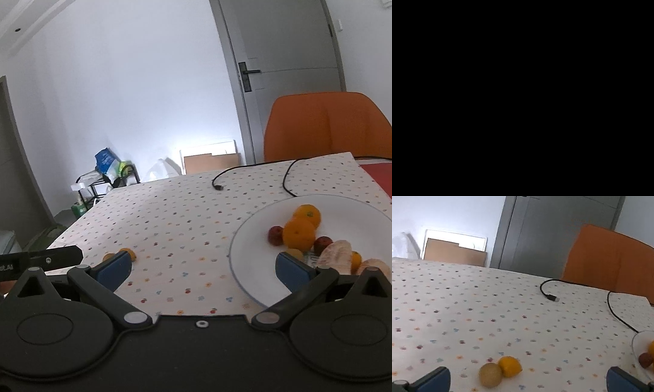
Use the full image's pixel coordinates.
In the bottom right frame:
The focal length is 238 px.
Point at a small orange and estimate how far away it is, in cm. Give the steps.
Location: (510, 366)
Edges: (505, 356), (514, 376)
Size in pixels = sqrt((514 - 505)^2 + (376 - 356)^2) = 22 px
Actual size ≈ 2.5 cm
Depth = focal length * actual size / size in pixels = 238 * 2.5 / 22 = 27.0 cm
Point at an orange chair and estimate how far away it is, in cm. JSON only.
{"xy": [618, 272], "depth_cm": 82.7}
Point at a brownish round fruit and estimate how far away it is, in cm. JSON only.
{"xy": [490, 374], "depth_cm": 23.7}
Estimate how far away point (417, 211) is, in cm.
143.4
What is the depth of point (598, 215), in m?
1.660
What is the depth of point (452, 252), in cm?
157.4
